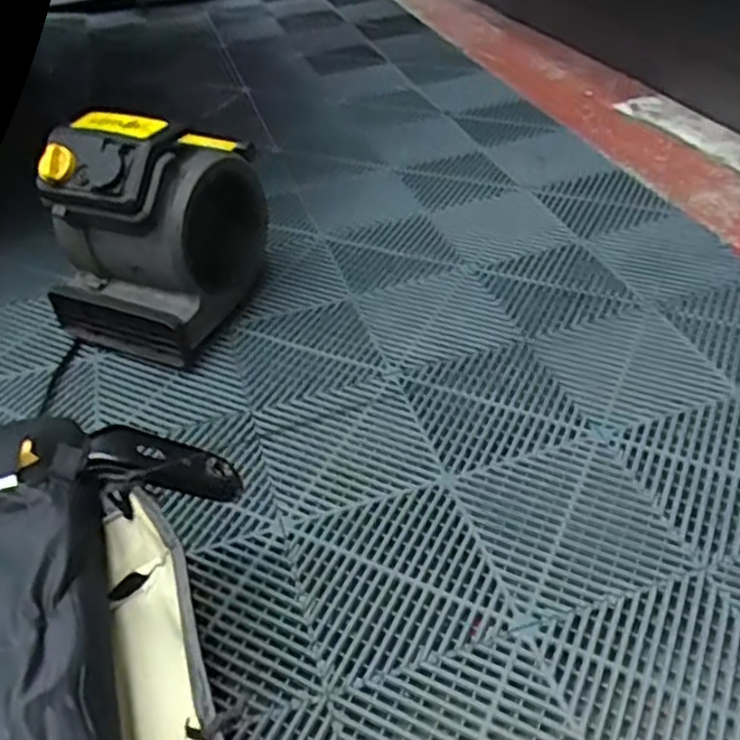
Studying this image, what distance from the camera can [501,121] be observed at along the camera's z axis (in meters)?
1.431

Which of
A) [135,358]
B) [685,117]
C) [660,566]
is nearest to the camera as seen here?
[660,566]

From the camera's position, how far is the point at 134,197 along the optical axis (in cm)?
84.7

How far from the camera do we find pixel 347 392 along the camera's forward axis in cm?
94.6

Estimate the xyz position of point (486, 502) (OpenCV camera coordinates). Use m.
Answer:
(0.129, 0.147, 0.800)

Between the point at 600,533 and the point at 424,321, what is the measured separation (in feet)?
1.289

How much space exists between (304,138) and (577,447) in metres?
0.909

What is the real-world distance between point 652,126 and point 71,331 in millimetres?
1114

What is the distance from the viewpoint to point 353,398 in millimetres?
936

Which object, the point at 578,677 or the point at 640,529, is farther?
the point at 640,529

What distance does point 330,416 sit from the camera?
0.914 metres

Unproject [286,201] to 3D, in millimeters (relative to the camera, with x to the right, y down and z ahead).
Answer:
(-151, -305, 1309)

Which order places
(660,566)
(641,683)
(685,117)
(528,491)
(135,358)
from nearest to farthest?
(641,683), (660,566), (528,491), (135,358), (685,117)

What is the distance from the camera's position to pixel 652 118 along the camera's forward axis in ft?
4.642

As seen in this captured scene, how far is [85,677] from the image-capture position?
45.0cm

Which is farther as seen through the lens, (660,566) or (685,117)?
(685,117)

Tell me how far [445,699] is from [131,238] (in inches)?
25.93

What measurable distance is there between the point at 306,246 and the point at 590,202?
0.476 meters

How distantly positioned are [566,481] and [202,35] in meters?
1.790

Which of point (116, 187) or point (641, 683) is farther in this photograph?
point (116, 187)

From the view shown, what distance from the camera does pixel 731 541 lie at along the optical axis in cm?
74.4

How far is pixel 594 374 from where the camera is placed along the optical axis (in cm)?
92.4

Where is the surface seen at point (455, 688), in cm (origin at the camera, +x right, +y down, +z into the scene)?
(7.8, 28.9, 65.2)
